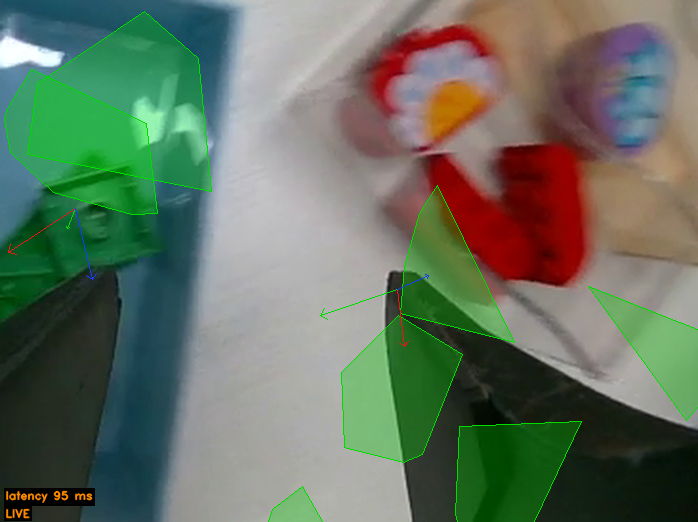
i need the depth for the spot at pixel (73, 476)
119 millimetres
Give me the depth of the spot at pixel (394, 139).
291 millimetres
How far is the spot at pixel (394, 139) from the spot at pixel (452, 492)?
211 millimetres
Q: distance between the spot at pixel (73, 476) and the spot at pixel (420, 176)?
224 millimetres
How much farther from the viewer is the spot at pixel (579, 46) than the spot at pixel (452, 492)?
277 millimetres
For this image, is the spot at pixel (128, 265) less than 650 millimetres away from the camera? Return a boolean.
True
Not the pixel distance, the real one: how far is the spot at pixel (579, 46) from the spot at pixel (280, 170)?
168 millimetres
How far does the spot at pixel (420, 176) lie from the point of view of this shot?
318 millimetres
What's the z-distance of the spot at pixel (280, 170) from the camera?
309 millimetres
